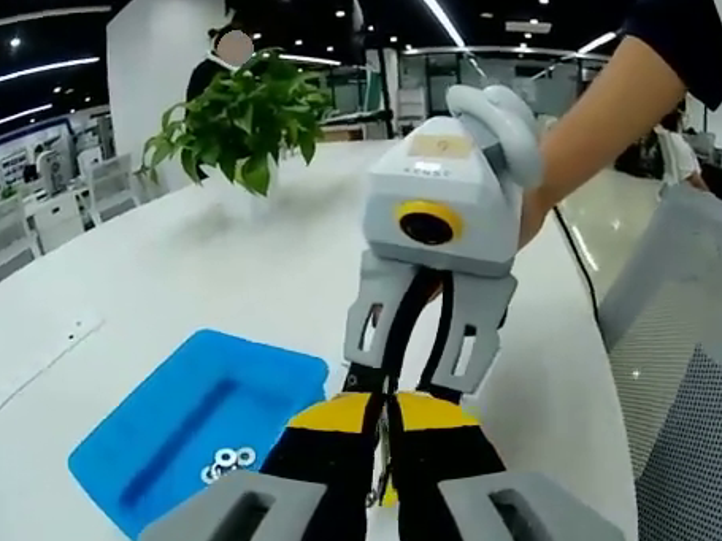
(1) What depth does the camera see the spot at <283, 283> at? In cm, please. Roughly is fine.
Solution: Estimated at 42 centimetres.
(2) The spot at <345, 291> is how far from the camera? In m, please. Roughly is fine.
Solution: Around 0.39 metres.
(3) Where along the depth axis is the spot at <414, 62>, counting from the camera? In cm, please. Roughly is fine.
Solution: I'd say 470 centimetres.
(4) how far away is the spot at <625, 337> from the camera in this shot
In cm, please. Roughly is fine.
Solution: Its depth is about 25 centimetres.
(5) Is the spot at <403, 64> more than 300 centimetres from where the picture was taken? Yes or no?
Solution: yes
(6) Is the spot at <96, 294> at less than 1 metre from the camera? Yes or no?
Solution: yes
